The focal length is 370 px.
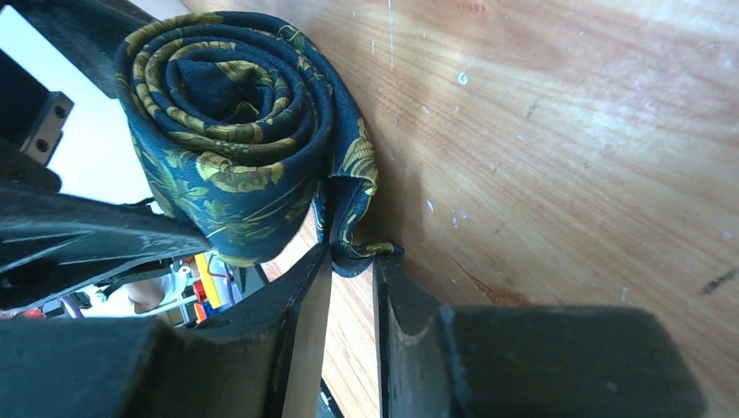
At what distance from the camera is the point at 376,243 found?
0.137m

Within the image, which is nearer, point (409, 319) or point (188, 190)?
point (409, 319)

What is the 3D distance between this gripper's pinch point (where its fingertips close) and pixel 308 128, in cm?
5.2

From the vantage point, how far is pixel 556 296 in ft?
0.288

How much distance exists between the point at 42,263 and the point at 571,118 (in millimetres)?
177

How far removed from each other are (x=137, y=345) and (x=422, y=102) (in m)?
0.094

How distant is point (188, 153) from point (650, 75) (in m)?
0.108

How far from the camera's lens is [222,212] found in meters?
0.115

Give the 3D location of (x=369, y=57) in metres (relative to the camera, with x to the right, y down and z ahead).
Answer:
(0.001, -0.050, 0.124)

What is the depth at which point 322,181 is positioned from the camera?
0.461 feet

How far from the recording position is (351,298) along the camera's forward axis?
0.192 m

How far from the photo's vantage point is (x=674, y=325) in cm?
6.8

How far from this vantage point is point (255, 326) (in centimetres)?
7.0

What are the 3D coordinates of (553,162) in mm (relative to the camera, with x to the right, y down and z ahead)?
(40, -9, 79)

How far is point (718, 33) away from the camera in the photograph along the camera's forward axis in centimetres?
5.3

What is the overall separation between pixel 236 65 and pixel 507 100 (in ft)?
0.307

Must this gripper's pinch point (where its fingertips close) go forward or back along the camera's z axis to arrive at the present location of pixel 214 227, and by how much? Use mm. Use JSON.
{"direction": "back", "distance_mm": 28}

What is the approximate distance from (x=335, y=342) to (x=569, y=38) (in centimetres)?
20.9

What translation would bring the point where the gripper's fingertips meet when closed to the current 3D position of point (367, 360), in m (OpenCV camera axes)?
(0.007, 0.064, 0.048)

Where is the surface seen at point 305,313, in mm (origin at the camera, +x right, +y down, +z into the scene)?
(-15, 27, 95)

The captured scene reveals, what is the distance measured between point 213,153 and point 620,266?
10.6cm

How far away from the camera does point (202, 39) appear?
0.449 feet

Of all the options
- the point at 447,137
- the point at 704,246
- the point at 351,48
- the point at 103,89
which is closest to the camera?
the point at 704,246

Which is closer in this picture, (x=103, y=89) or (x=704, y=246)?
(x=704, y=246)

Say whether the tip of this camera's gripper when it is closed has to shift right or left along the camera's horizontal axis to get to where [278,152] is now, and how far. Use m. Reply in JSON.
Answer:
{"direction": "left", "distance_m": 0.021}

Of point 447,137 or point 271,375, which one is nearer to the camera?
point 271,375

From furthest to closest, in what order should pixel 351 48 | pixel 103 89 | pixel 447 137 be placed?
pixel 103 89 → pixel 351 48 → pixel 447 137
